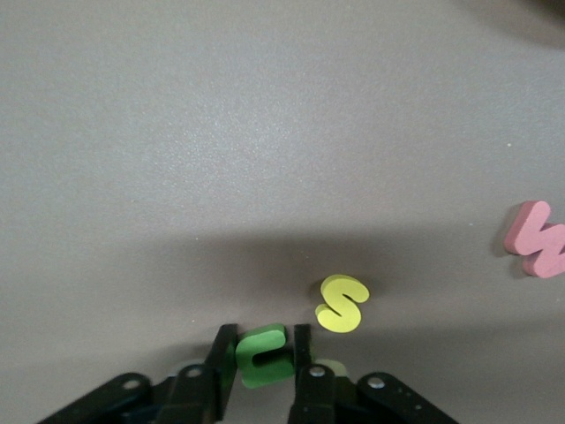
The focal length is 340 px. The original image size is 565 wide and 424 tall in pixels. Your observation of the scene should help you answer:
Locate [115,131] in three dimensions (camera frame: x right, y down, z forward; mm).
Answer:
(-75, -37, 149)

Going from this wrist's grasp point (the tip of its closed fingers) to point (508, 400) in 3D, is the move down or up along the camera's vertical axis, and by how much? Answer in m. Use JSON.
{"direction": "down", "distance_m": 0.026}

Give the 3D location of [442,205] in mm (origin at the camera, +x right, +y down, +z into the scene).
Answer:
(72, -5, 156)

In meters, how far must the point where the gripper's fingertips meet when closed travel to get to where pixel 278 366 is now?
0.02

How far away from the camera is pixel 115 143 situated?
0.15 meters

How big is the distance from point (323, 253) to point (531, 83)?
122 millimetres

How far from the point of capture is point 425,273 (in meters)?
0.16

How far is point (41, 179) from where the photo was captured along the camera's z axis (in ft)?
0.49

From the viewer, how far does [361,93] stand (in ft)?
0.50

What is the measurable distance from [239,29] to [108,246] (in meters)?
0.11

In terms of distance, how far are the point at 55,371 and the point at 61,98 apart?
0.401ft

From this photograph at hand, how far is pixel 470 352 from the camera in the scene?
0.16 m

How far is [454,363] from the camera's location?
0.16 meters

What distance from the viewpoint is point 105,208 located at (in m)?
0.15

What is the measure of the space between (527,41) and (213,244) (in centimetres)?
16.8

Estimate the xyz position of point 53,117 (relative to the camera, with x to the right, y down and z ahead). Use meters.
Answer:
(-0.101, -0.043, 0.148)

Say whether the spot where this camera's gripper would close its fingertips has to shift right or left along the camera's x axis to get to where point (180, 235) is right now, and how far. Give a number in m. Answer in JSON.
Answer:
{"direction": "left", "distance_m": 0.036}

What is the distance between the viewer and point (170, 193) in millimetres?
151

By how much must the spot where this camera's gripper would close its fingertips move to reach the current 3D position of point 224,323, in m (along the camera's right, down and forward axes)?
(-0.017, -0.013, -0.009)

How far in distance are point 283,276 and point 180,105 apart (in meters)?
0.09

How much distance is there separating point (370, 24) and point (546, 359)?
17.6cm

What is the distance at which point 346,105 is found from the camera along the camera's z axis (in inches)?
5.97
